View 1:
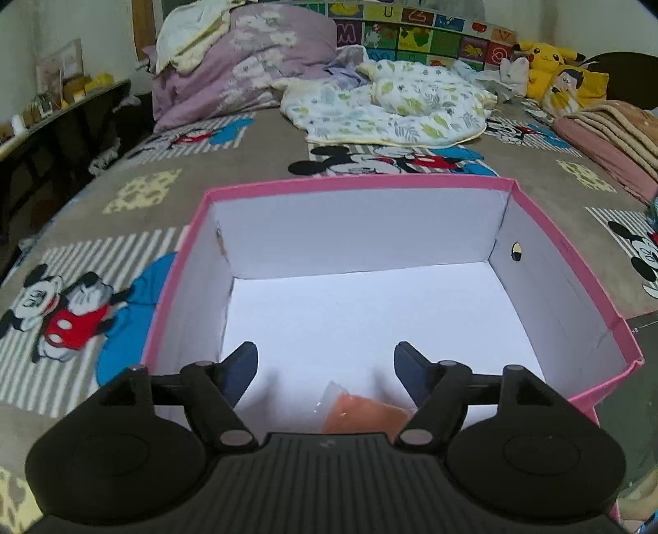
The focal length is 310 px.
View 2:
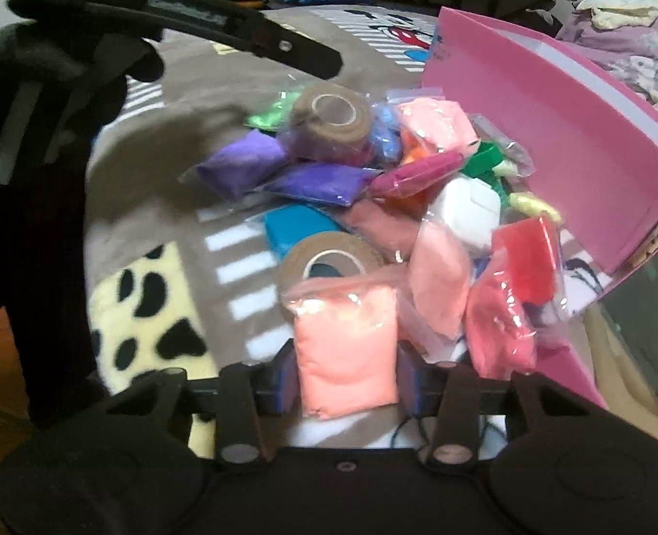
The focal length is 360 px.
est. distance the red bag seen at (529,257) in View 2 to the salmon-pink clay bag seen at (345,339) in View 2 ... 103 mm
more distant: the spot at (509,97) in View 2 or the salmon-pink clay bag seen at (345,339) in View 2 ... The spot at (509,97) in View 2
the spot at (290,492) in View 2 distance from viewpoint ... 49 mm
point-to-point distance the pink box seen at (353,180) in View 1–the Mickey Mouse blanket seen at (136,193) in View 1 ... 481 mm
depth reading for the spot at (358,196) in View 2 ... 203 mm
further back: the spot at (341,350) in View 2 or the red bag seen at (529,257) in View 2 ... The red bag seen at (529,257) in View 2
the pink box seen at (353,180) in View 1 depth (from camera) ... 246 mm
